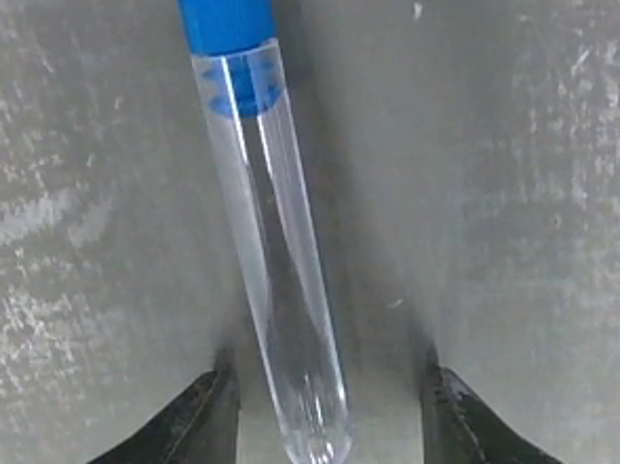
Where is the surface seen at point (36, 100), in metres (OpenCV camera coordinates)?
(-0.042, -0.020, 0.130)

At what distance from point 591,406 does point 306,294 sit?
58mm

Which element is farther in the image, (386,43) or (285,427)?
(285,427)

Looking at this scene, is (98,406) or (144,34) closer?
(144,34)

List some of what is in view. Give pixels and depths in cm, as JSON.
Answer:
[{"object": "blue cap", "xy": [226, 15], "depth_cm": 11.6}]

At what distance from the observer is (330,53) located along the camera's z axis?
127mm

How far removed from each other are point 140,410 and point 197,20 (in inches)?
2.86

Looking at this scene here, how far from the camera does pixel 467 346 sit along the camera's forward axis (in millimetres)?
146

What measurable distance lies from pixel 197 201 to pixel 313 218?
0.019 metres

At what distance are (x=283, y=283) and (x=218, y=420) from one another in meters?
0.028

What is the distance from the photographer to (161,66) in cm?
12.8

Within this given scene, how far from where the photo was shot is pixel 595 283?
0.141m

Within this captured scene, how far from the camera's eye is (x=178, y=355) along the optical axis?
147mm

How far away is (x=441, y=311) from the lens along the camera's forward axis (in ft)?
0.470

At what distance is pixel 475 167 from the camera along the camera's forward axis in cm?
13.4

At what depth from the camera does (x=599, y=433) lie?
0.153m

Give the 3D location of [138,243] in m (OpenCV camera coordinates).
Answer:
(-0.029, 0.002, 0.139)
